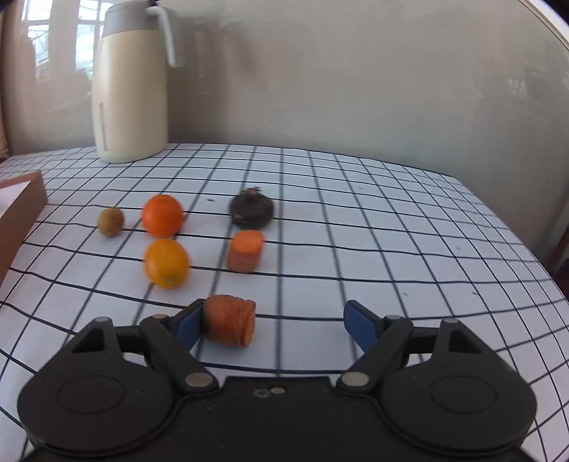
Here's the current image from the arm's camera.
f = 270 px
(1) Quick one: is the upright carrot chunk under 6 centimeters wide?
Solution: Yes.
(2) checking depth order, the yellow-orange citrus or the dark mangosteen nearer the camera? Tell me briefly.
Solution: Looks like the yellow-orange citrus.
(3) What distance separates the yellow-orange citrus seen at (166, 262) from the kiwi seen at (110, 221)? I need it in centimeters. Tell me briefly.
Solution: Around 9.8 centimeters.
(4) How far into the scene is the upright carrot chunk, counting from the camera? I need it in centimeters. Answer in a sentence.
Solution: That's 19.2 centimeters.
